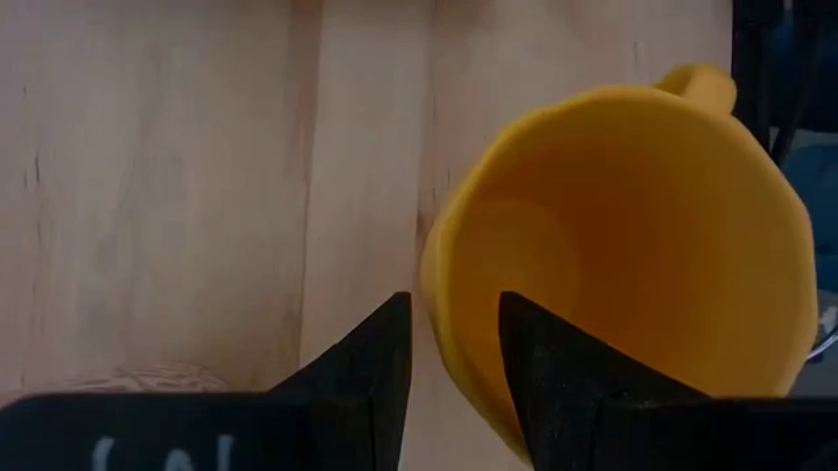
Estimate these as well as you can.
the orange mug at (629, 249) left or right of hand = Right.
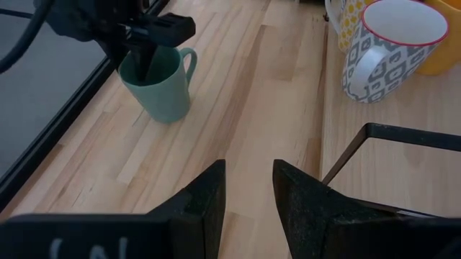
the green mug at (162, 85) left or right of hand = Left.
